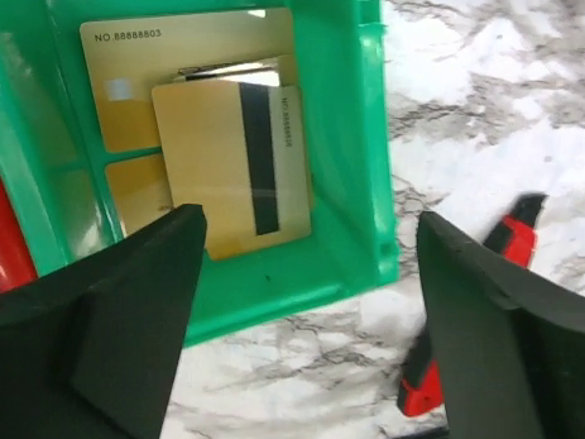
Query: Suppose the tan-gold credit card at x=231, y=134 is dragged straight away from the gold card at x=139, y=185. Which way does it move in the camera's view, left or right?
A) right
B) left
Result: A
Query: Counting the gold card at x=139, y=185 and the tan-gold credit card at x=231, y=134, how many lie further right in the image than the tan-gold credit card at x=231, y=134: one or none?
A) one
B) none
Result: B
